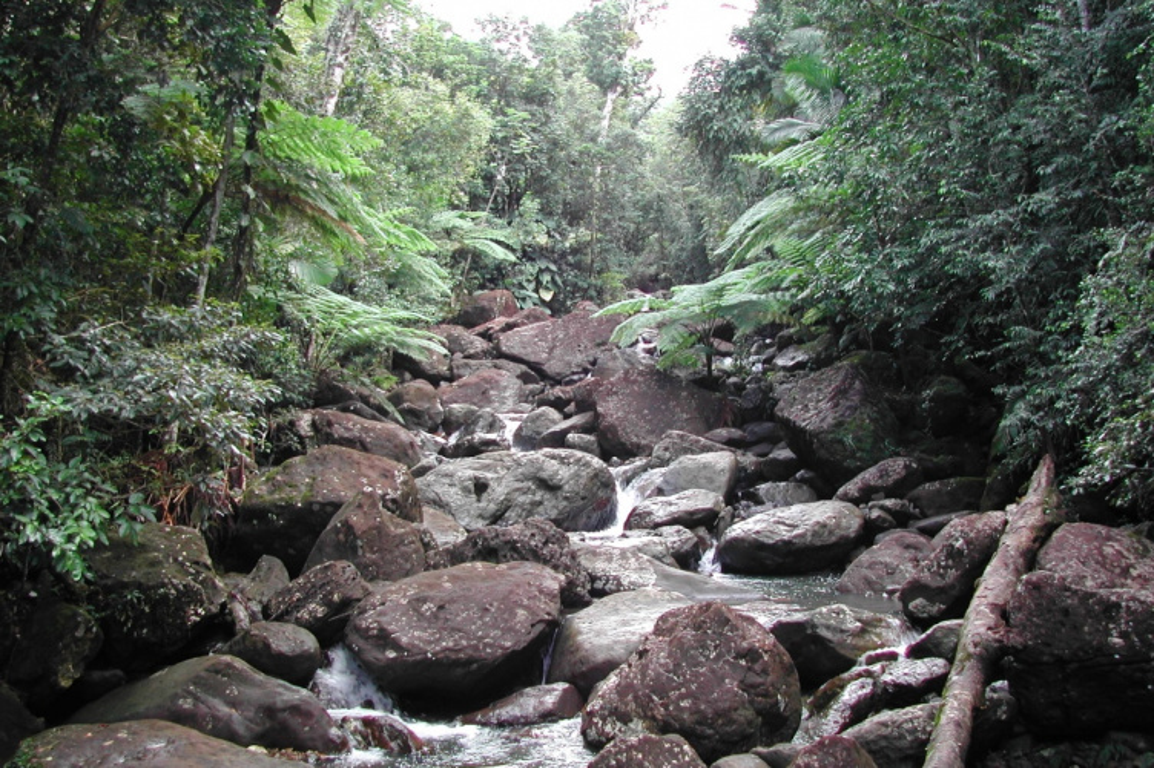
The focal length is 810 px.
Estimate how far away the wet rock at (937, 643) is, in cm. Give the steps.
Edges: (907, 647), (957, 647)
True span ~ 30.4 cm
Span in pixels = 957 - 907 = 50 px
Depth = focal length * true span / span in pixels = 810 * 30.4 / 50 = 492.5 cm
